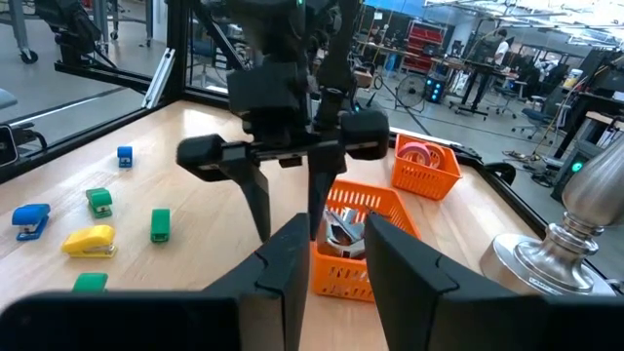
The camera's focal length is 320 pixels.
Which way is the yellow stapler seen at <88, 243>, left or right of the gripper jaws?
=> left
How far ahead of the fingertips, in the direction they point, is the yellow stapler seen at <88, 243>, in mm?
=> 136 mm
